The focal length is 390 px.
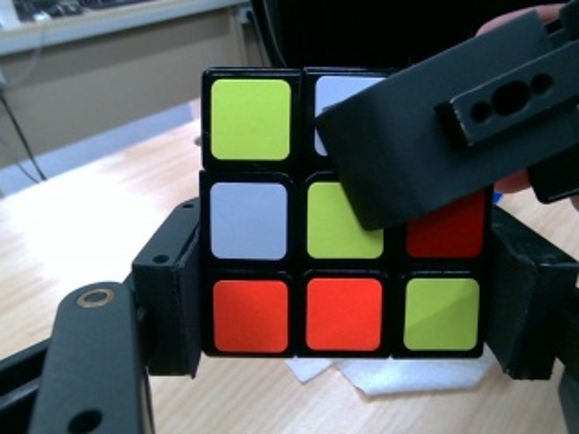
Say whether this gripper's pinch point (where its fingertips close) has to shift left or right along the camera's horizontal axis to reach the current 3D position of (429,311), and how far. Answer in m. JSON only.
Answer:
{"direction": "right", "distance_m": 0.019}

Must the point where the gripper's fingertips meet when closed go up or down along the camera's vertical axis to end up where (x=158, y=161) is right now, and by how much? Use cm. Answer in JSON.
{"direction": "up", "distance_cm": 6.7}

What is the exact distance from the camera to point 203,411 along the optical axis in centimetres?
19.9

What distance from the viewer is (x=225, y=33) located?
178.5 centimetres

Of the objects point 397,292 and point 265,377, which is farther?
point 265,377

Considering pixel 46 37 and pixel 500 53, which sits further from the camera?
pixel 46 37

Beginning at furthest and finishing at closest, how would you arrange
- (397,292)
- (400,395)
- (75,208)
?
(75,208), (400,395), (397,292)

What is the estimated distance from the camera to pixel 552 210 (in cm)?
30.2

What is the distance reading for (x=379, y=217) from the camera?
0.233 feet

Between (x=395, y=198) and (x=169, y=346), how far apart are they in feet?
0.167

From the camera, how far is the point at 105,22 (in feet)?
4.623

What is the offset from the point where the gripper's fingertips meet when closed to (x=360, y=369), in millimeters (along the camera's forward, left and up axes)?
(95, -27, -79)

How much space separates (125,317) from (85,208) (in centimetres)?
36.8

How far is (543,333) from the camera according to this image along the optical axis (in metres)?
0.072

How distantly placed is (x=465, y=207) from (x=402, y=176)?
21mm

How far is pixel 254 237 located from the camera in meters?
0.082

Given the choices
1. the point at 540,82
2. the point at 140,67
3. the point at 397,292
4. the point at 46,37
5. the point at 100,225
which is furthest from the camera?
the point at 140,67

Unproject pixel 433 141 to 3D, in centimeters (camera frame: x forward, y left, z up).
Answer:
(6.5, -2.4, 1.2)

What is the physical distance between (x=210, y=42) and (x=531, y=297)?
189.7 cm

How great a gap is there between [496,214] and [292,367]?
156 millimetres

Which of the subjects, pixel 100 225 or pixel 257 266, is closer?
pixel 257 266

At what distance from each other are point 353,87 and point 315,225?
1.10 inches

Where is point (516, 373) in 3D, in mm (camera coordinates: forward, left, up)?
(75, -44, -30)

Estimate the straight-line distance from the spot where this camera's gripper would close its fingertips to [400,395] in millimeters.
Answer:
128

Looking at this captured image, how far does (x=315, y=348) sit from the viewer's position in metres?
0.085

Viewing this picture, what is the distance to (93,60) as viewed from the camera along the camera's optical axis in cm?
143.2

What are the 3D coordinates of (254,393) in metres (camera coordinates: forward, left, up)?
(0.205, 0.018, -0.092)
